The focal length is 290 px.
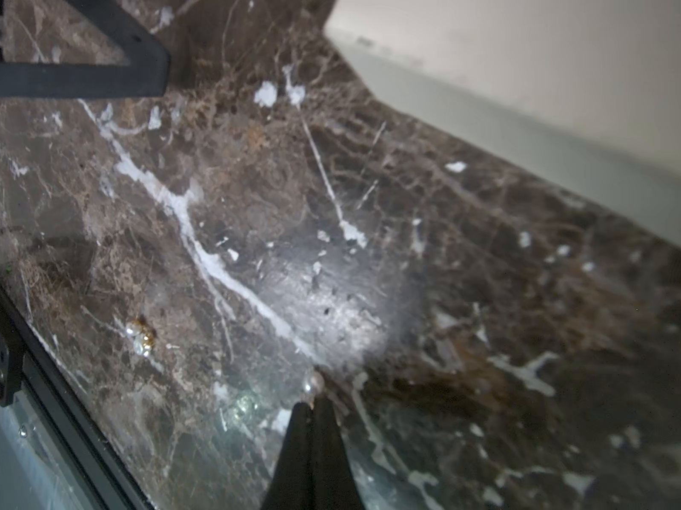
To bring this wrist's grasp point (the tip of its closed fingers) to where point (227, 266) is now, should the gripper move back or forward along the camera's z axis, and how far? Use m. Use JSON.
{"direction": "forward", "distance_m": 0.021}

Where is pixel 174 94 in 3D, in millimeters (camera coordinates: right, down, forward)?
(-72, -65, 117)

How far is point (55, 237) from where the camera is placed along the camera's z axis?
0.566 feet

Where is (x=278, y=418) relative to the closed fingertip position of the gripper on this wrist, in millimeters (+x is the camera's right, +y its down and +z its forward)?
(-17, 12, 19)

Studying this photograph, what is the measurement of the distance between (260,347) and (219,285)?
0.099 feet

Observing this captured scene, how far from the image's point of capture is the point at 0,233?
209 mm

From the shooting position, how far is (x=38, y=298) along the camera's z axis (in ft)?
0.635

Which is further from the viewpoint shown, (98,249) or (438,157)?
(98,249)

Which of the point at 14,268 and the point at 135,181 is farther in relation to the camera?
the point at 14,268

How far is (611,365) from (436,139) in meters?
0.066

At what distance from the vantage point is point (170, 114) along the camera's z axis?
11.9 cm

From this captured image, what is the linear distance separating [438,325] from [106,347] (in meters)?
0.190

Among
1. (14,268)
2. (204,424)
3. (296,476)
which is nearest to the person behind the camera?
(296,476)

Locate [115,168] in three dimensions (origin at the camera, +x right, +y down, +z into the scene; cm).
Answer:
(-11.9, -4.3, 13.9)

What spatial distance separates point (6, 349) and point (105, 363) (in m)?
0.123

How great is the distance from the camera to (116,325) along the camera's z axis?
0.154m

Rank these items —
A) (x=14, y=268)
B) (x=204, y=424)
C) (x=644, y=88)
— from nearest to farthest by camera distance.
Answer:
(x=644, y=88) < (x=204, y=424) < (x=14, y=268)

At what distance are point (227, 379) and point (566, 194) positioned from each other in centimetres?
13.2

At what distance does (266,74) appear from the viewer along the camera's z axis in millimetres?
99

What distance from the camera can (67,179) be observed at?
159mm

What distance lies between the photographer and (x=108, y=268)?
15.1 cm

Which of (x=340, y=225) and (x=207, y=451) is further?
(x=207, y=451)

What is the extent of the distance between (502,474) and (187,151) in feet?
0.502

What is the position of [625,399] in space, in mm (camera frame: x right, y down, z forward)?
(65, 31, 73)

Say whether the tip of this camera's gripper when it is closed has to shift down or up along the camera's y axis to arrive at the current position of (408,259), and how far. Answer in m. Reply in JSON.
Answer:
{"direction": "up", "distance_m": 0.049}

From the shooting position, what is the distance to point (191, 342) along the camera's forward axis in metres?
0.130

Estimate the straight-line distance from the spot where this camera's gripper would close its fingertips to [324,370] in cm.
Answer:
1.4
